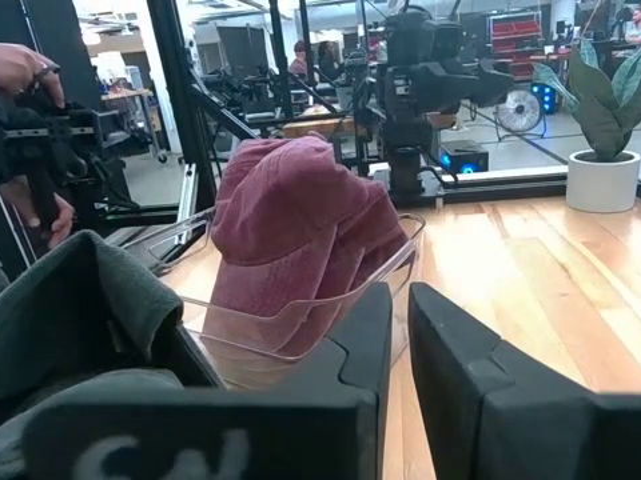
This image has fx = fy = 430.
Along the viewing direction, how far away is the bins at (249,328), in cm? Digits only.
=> 31.5
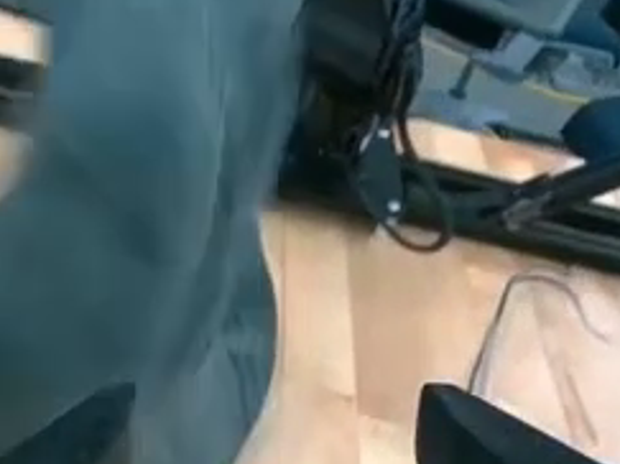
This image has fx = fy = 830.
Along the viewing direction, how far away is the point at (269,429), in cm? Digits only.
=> 46.0
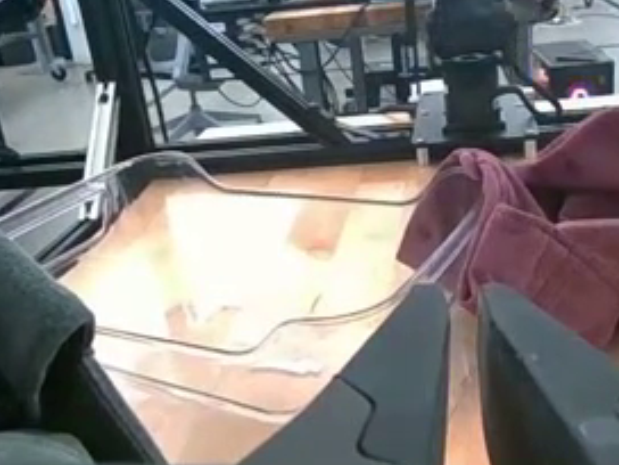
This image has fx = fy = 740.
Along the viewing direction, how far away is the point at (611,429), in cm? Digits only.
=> 6.3
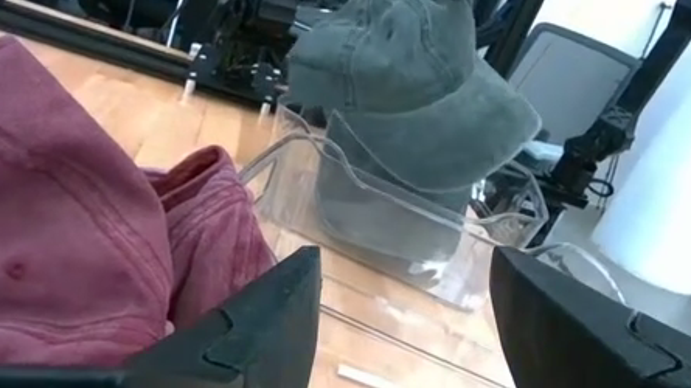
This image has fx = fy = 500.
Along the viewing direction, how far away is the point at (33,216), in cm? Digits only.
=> 20.3
